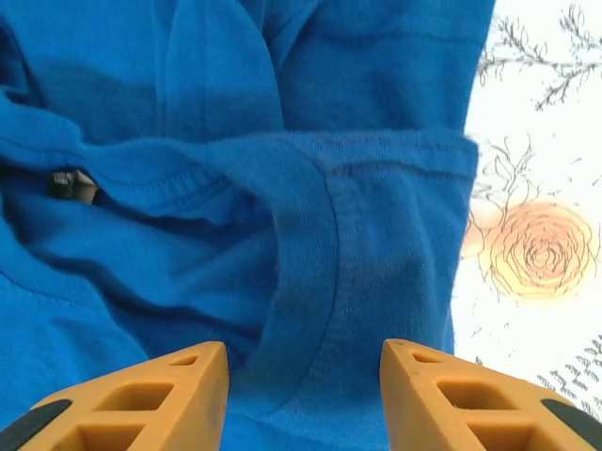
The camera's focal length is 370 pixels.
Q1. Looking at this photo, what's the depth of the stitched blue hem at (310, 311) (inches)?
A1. approx. 3.7 inches

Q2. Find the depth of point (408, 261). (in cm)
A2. approx. 9.3 centimeters

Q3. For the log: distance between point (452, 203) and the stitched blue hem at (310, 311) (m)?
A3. approx. 0.049 meters

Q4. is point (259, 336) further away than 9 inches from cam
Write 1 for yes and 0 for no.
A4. 0

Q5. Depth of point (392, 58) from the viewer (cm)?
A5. approx. 12.5 centimeters

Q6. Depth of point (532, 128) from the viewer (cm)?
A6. approx. 12.9 centimeters

